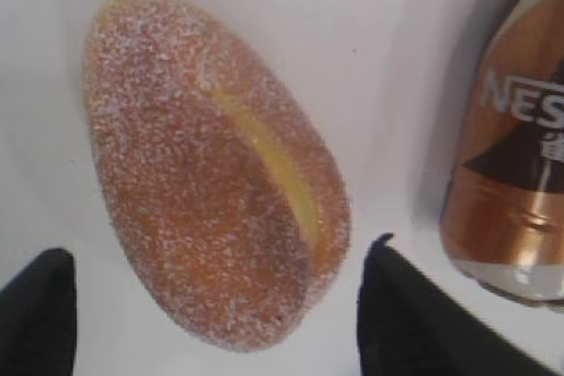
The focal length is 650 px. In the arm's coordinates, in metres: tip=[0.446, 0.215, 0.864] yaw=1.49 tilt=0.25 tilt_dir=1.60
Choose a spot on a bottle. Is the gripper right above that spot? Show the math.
Bottle: pixel (538, 207)
Going straight down, the gripper lands at: (180, 206)
Offset right in the image ≈ 0.108 m
Offset up in the image ≈ -0.015 m
Image right, in the arm's axes = (cos(yaw), sin(yaw)) = (cos(1.49), sin(1.49)) = (0.081, 0.997)
Image up, in the arm's axes = (-sin(yaw), cos(yaw)) = (-0.997, 0.081)
Move = offset right * image right + offset up * image up = 0.108 * (0.081, 0.997) + (-0.015) * (-0.997, 0.081) = (0.024, 0.106) m
Goal = tip + move = (0.446, 0.215) + (0.024, 0.106) = (0.470, 0.321) m
Distance to move = sqrt(0.024^2 + 0.106^2) = 0.109 m
Lined up (within 0.02 m)? 0.109 >= 0.02, so no
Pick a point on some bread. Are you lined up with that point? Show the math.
Bread: pixel (223, 184)
Going straight down, the gripper lands at: (180, 206)
Offset right in the image ≈ 0.011 m
Offset up in the image ≈ 0.005 m
Image right, in the arm's axes = (cos(yaw), sin(yaw)) = (cos(1.49), sin(1.49)) = (0.081, 0.997)
Image up, in the arm's axes = (-sin(yaw), cos(yaw)) = (-0.997, 0.081)
Move = offset right * image right + offset up * image up = 0.011 * (0.081, 0.997) + 0.005 * (-0.997, 0.081) = (-0.004, 0.011) m
Goal = tip + move = (0.446, 0.215) + (-0.004, 0.011) = (0.442, 0.226) m
Distance to move = sqrt((-0.004)^2 + 0.011^2) = 0.012 m
Lined up (within 0.02 m)? 0.012 < 0.02, so yes
